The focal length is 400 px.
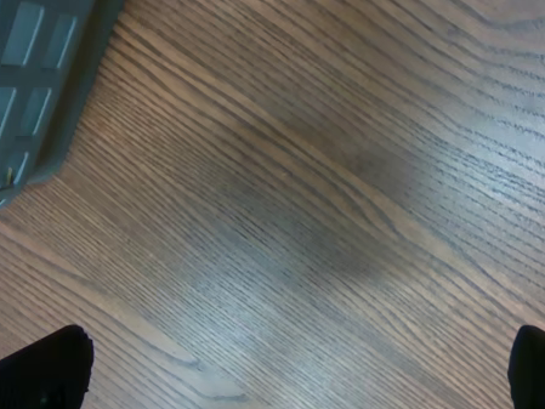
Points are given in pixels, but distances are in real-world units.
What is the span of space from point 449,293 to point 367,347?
61 mm

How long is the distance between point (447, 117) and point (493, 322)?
12.0cm

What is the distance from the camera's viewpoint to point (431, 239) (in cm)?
21.9

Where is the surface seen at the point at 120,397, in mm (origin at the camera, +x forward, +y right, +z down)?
(293, -111, 142)

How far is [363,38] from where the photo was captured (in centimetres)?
20.9

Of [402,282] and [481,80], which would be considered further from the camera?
[402,282]

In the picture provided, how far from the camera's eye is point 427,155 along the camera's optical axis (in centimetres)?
21.2

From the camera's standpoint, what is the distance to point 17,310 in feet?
0.984

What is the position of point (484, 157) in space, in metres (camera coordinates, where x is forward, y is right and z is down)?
(0.205, 0.114, -0.025)

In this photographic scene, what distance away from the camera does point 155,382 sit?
11.13 inches

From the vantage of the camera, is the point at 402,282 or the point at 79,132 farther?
the point at 79,132

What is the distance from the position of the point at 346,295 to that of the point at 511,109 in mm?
137

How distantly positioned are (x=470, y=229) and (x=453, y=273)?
2.7 centimetres

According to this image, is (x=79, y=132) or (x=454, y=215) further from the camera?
(x=79, y=132)

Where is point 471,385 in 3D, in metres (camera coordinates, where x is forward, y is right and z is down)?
(0.228, 0.120, 0.109)

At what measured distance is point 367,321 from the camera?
9.32 inches

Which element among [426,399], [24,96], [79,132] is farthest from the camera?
[79,132]

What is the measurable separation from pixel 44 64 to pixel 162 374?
0.682ft

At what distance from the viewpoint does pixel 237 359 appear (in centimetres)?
26.3

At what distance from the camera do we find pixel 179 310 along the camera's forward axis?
0.874 feet

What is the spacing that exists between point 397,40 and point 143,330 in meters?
0.244

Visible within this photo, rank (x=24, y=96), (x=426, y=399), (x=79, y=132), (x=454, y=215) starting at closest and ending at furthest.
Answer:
(x=24, y=96) < (x=454, y=215) < (x=426, y=399) < (x=79, y=132)

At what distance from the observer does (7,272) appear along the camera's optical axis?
11.61 inches
